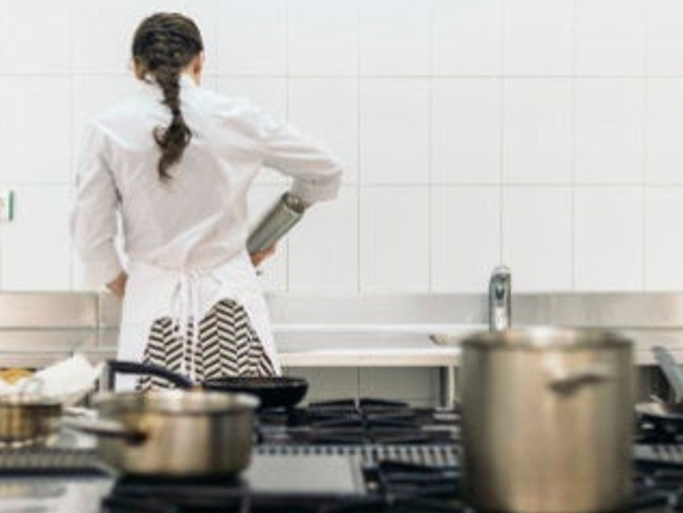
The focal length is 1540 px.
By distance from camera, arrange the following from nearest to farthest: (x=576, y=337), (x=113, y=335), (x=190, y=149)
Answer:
(x=576, y=337)
(x=190, y=149)
(x=113, y=335)

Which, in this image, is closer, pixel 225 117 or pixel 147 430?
pixel 147 430

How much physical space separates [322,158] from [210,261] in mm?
349

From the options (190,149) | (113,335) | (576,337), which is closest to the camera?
(576,337)

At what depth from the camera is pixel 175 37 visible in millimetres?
3144

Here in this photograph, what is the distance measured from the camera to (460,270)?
14.1 ft

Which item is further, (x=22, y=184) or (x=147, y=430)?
(x=22, y=184)

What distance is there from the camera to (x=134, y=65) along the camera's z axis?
3195 mm

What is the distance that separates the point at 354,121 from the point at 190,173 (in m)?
1.17

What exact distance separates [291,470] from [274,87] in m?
2.70

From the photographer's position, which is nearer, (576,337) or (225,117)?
(576,337)

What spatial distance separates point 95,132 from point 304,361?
2.64ft

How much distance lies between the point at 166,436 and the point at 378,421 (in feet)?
1.86

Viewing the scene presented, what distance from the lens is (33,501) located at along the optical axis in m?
1.51

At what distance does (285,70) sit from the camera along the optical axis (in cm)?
424

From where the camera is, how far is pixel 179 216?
320cm

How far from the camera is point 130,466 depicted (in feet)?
5.08

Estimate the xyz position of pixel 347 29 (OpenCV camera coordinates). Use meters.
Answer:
(0.02, -0.63, 4.25)

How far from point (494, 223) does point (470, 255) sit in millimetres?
112

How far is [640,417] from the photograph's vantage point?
6.82ft

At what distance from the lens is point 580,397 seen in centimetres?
131

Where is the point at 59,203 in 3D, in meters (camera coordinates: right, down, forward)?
(-0.78, -0.15, 4.24)

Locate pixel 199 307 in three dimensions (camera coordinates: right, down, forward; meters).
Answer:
(-0.30, 0.11, 3.21)
